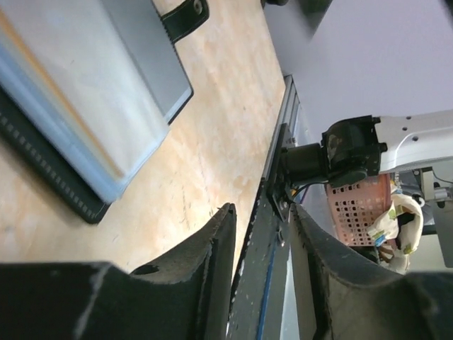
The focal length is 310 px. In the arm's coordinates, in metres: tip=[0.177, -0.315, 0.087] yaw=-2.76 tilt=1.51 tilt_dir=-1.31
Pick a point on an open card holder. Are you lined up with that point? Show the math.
Open card holder: at (63, 92)
Spot straight below the gripper: (135, 234)
Gap right in the picture: about -0.074 m
Gap up in the picture: about 0.038 m
Picture right, in the arm's axes = (cos(yaw), sin(yaw)) = (cos(-2.76), sin(-2.76)) = (-0.928, -0.372)
Picture up, in the arm's axes = (-sin(yaw), cos(yaw)) = (0.372, -0.928)
Move = gap right * picture right + gap up * picture up = -0.074 * (-0.928, -0.372) + 0.038 * (0.372, -0.928) = (0.083, -0.008) m
Target = tip + move = (0.177, -0.315) + (0.083, -0.008) = (0.260, -0.323) m
Length of the move = sqrt(0.083^2 + (-0.008)^2) = 0.083 m
Lined up (within 0.02 m)? 0.083 >= 0.02, so no
